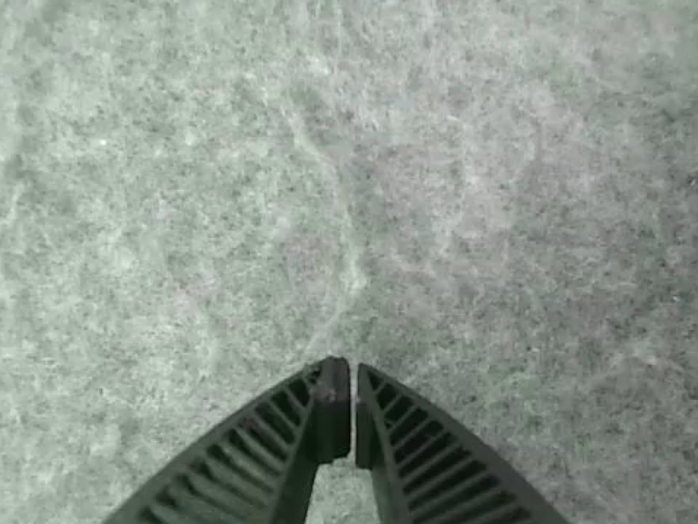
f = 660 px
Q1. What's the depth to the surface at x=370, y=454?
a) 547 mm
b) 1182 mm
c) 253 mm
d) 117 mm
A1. d

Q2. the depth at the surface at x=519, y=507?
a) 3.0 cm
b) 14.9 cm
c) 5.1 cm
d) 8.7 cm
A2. d

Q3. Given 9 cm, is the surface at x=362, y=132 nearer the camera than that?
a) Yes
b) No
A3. b

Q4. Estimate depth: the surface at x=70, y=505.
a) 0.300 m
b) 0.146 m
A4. b

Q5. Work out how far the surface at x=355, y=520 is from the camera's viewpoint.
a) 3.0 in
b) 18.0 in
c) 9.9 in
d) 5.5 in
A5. d

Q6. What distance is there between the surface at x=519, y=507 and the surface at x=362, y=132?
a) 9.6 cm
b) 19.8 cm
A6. a

